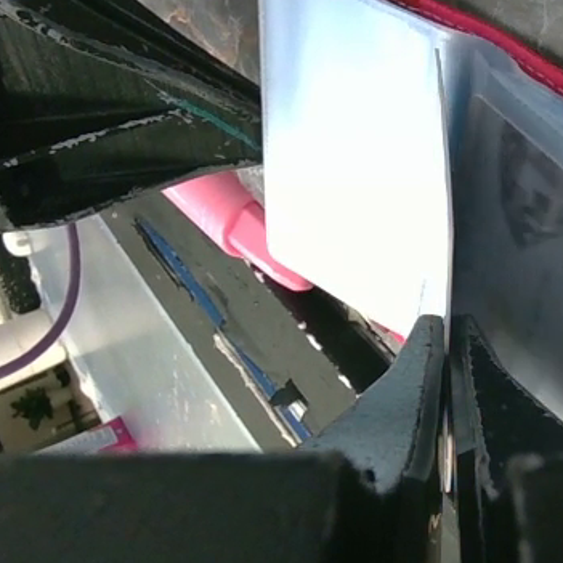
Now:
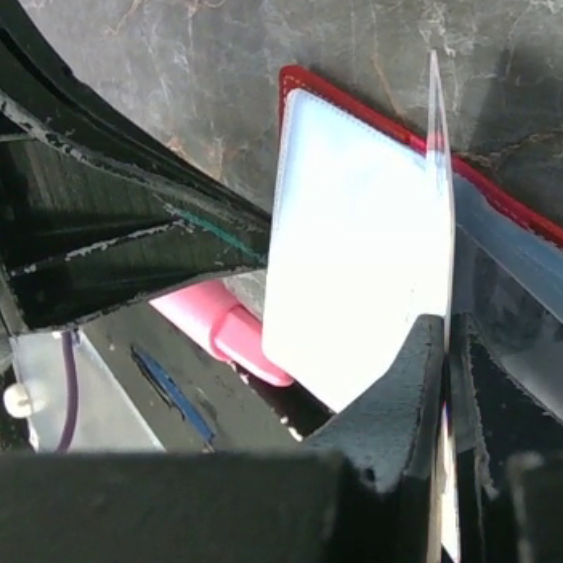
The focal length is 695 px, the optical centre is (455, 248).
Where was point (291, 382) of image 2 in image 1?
[309, 287]
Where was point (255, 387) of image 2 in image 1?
[271, 287]
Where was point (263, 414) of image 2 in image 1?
[280, 314]
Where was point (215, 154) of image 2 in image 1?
[230, 36]
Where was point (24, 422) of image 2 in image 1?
[25, 261]
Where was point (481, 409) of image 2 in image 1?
on the gripper
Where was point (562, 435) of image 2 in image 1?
on the gripper
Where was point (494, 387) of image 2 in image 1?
on the gripper
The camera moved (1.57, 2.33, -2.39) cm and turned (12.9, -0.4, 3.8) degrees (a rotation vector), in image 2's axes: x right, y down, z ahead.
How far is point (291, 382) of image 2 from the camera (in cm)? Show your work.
In image 1: (309, 287)
Lens distortion: small
Without the rotation = (309, 287) rotated by (-12.9, 0.4, -3.8) degrees = (317, 458)
Shift in y = 458 − 382 = 76 px
Pixels from centre = 458 − 248 = 210 px
Depth = (focal length × move down − pixels from centre × move ahead) ÷ shift = (695 × 2.33 − 210 × (-2.39)) ÷ 76 = (1619.35 − (-501.9)) ÷ 76 = 2121.25 ÷ 76 = 27.9 cm
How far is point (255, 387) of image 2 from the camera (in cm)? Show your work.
In image 1: (271, 287)
Lens distortion: small
Without the rotation = (271, 287) rotated by (-12.9, 0.4, -3.8) degrees = (277, 461)
Shift in y = 461 − 387 = 74 px
Pixels from centre = 461 − 248 = 213 px
Depth = (focal length × move down − pixels from centre × move ahead) ÷ shift = (695 × 2.33 − 213 × (-2.39)) ÷ 74 = (1619.35 − (-509.07)) ÷ 74 = 2128.42 ÷ 74 = 28.8 cm
